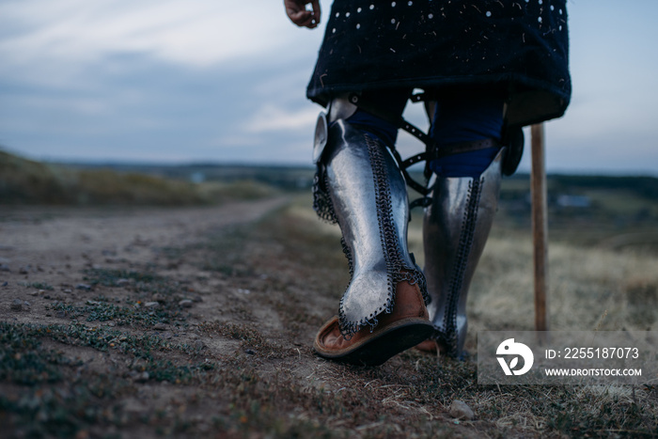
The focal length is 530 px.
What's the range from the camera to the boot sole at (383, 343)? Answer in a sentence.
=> Its depth is about 984 millimetres.
